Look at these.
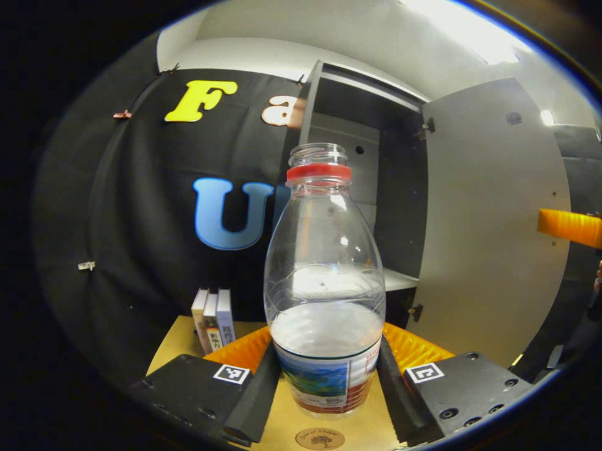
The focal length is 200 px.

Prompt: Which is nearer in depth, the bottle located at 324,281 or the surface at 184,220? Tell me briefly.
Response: The bottle located at 324,281.

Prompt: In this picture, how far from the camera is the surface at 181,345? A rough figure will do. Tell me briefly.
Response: Close to 0.47 metres.

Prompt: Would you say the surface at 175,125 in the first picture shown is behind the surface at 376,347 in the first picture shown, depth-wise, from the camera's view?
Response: yes

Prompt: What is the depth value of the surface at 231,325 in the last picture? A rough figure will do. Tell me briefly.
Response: 0.39 metres from the camera.

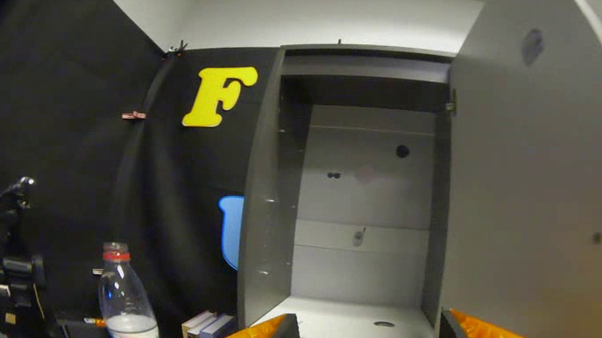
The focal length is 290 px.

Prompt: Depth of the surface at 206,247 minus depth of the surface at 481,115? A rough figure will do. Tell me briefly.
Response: Around 0.60 metres deeper.

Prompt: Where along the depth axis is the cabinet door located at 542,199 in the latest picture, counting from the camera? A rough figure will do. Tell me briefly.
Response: Maybe 0.16 metres.

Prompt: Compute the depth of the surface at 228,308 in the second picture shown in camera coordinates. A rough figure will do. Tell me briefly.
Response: Roughly 0.86 metres.

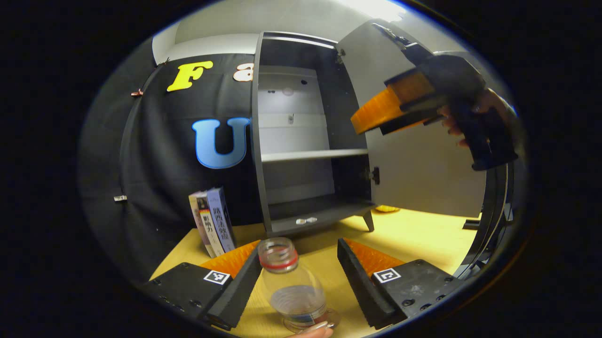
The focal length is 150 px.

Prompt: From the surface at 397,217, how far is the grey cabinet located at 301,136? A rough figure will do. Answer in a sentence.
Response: It comes to 0.62 metres.

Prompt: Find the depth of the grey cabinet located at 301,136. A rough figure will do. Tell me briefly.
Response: Close to 0.67 metres.

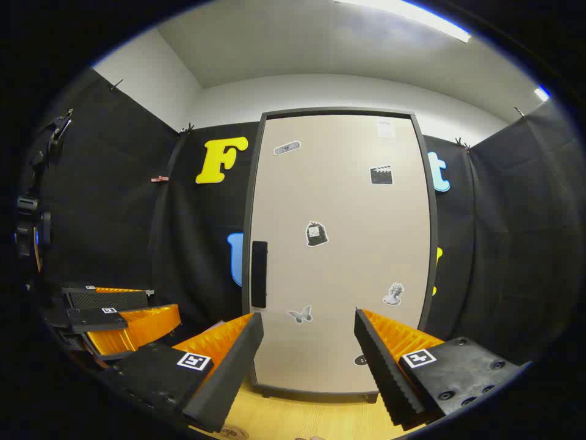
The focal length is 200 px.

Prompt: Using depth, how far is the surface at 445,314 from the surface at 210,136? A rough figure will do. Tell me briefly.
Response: roughly 1.80 metres

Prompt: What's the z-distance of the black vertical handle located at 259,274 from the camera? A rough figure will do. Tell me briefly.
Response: Around 0.36 metres.

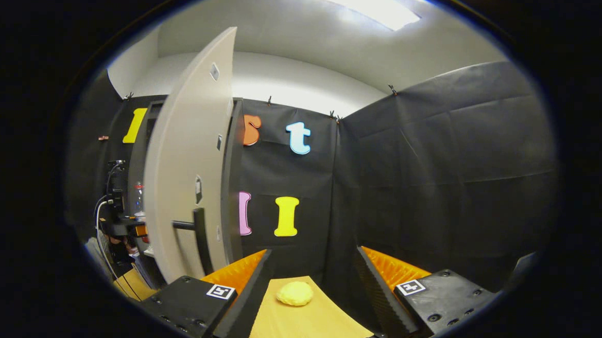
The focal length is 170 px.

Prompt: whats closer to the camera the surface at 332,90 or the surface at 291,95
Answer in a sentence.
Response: It's the surface at 291,95.

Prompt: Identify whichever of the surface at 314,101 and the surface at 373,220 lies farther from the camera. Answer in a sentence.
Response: The surface at 314,101 is the farther one.

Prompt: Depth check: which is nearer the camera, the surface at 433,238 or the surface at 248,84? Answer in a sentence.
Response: It looks like the surface at 433,238 is nearer.

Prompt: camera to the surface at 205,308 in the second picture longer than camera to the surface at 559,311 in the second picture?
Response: yes

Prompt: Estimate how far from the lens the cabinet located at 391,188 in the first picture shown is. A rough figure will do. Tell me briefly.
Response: About 0.62 metres.

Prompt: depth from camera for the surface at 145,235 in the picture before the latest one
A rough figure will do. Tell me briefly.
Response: 0.82 metres.

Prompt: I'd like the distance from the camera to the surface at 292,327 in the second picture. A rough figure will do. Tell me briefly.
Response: 0.13 metres or so.

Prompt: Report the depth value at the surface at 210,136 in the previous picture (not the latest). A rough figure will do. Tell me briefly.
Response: Roughly 1.03 metres from the viewpoint.

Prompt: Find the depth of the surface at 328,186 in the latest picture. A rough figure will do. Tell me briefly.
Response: 1.16 metres.

